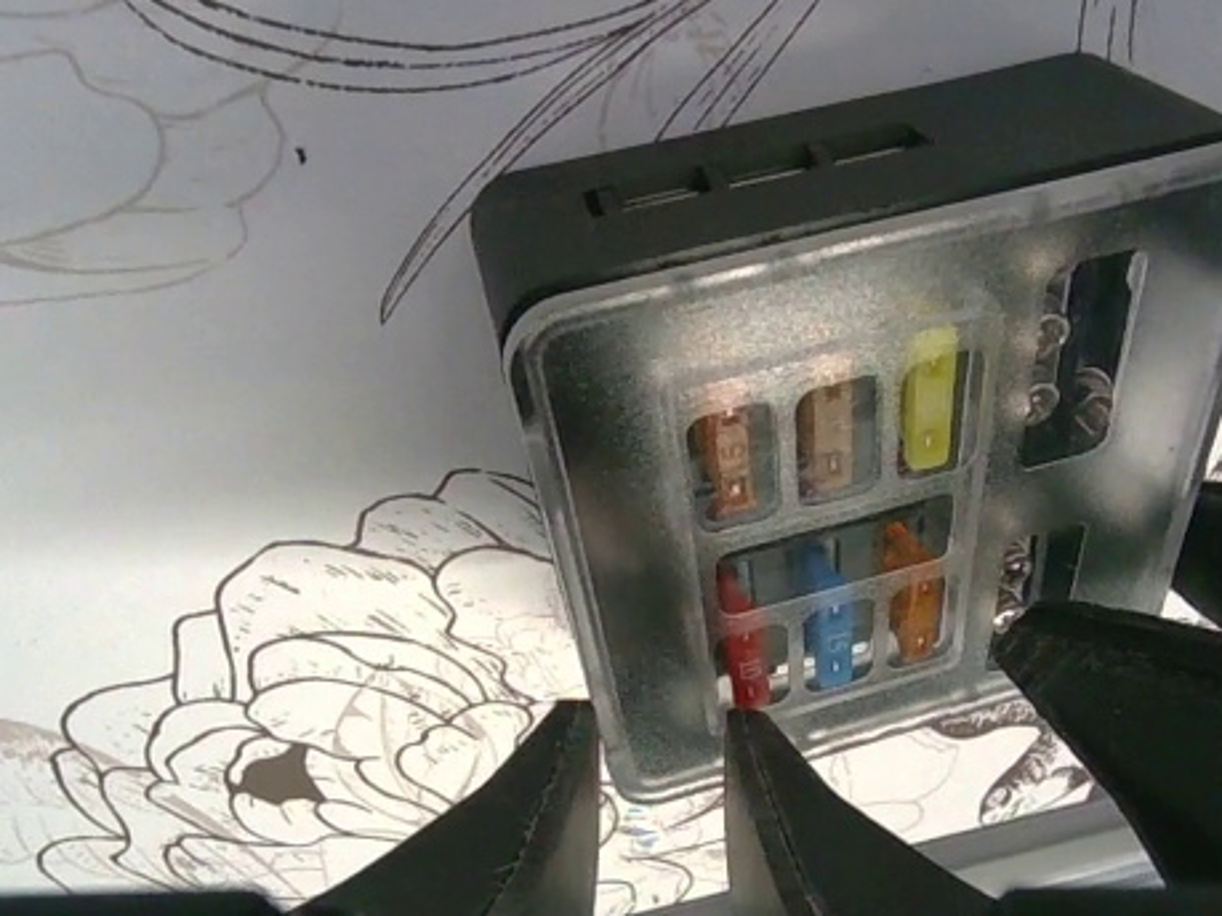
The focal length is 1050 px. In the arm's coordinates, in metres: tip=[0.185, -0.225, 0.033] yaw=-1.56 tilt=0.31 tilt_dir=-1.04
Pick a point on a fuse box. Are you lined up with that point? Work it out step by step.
Fuse box: pixel (866, 371)
Spot straight below the gripper: (631, 725)
Gap right in the image: about 0.028 m
Gap up in the image: about 0.055 m
Image right, in the arm's axes = (cos(yaw), sin(yaw)) = (cos(-1.56), sin(-1.56)) = (0.011, -1.000)
Image up, in the arm's axes = (-sin(yaw), cos(yaw)) = (1.000, 0.011)
Move = gap right * image right + gap up * image up = 0.028 * (0.011, -1.000) + 0.055 * (1.000, 0.011) = (0.055, -0.027) m
Goal = tip + move = (0.185, -0.225) + (0.055, -0.027) = (0.240, -0.252) m
Distance to move = sqrt(0.055^2 + (-0.027)^2) = 0.061 m
Lined up (within 0.02 m)? 0.061 >= 0.02, so no
